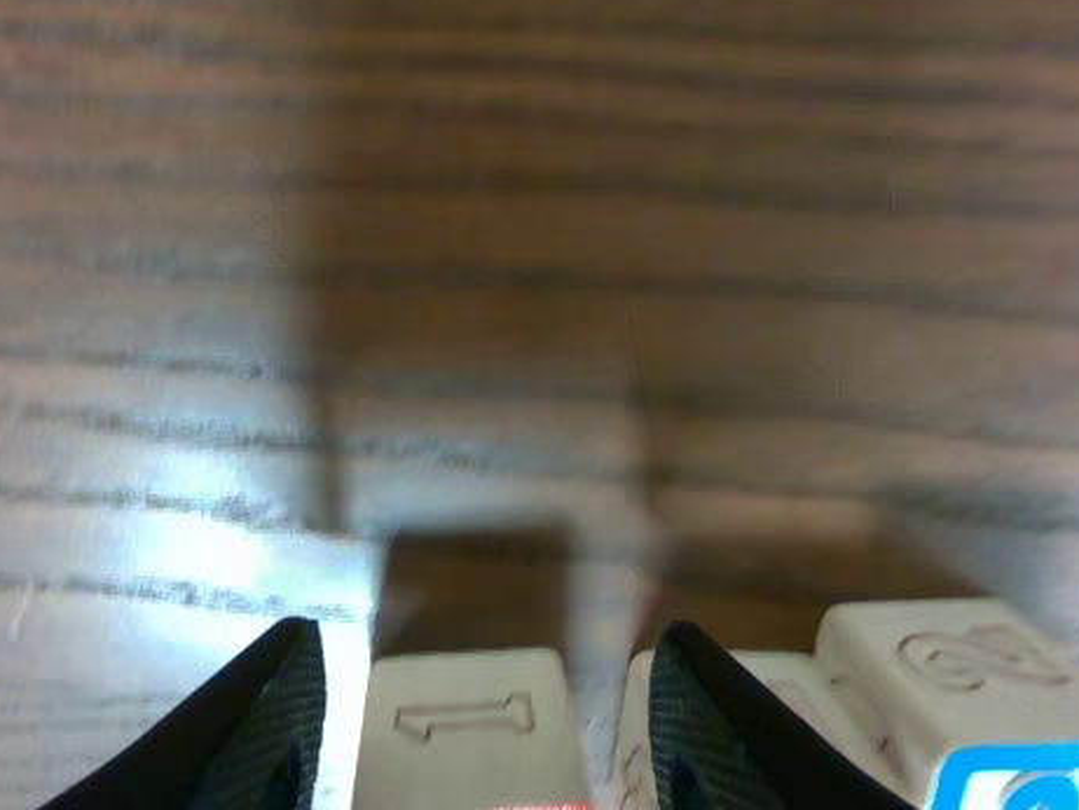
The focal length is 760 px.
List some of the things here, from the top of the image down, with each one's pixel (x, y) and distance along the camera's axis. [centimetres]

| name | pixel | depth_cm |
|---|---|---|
| white block | [499, 729] | 9.8 |
| white block | [635, 769] | 10.9 |

